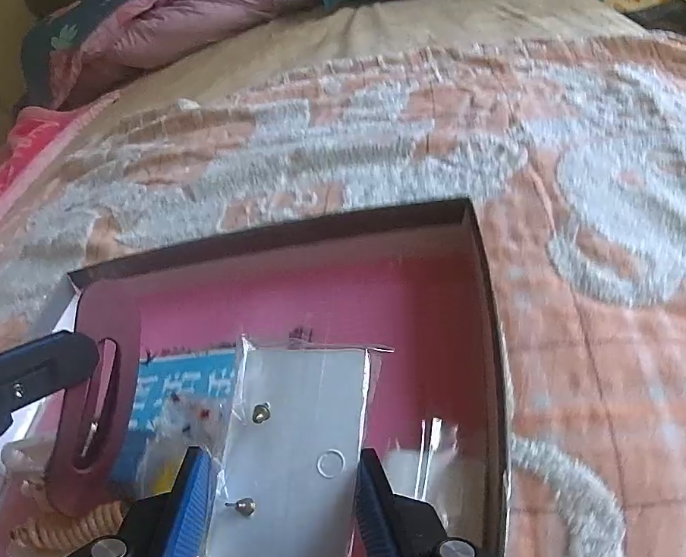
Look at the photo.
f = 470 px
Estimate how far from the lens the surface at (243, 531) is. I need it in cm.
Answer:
about 10.9 cm
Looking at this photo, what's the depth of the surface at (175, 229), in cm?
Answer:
about 38.5 cm
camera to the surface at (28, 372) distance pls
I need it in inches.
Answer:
about 5.2 in
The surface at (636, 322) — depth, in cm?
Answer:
about 20.0 cm
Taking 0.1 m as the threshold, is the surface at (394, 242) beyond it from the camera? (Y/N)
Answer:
Y
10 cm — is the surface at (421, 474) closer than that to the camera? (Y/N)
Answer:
N
